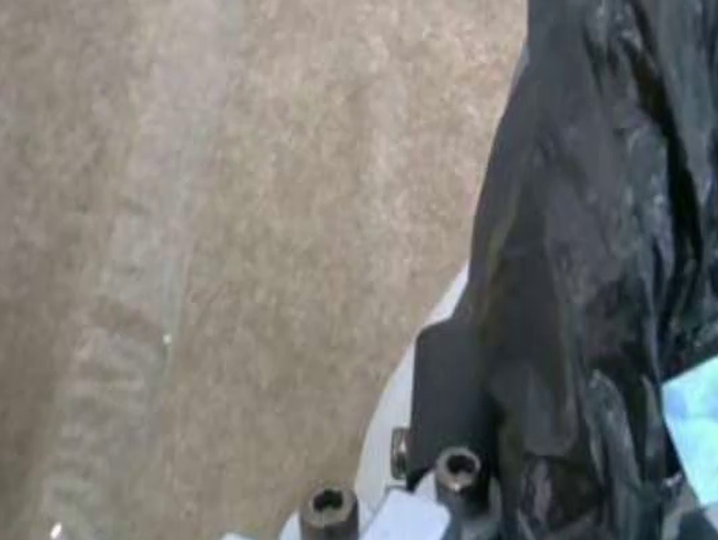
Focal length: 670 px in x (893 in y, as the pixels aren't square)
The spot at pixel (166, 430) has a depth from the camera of 41.2 cm.
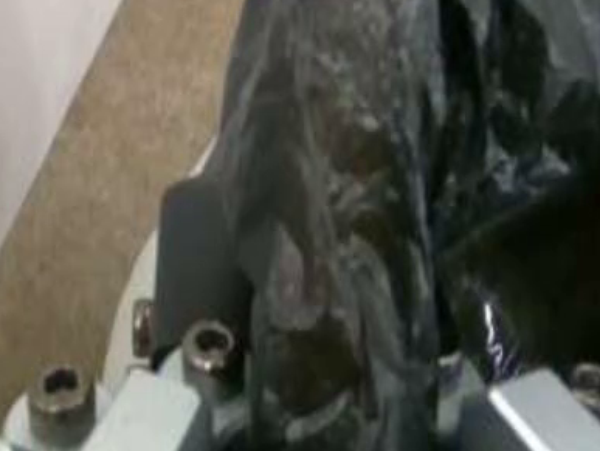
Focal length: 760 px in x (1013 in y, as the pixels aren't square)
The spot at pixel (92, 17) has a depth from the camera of 50.7 cm.
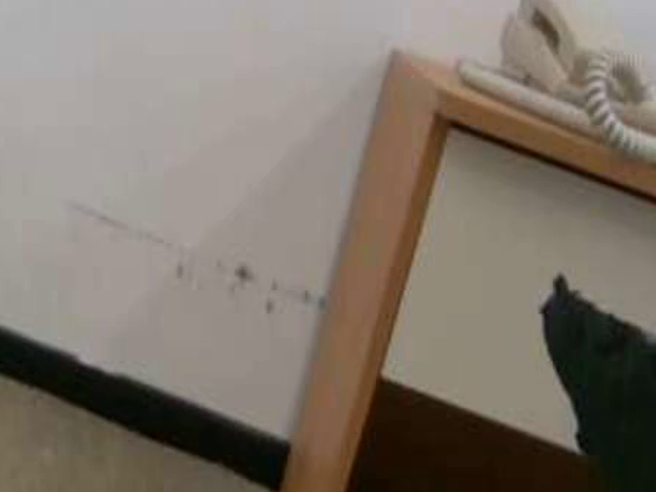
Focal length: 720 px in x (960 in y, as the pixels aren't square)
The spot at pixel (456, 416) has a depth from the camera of 85.9 cm.
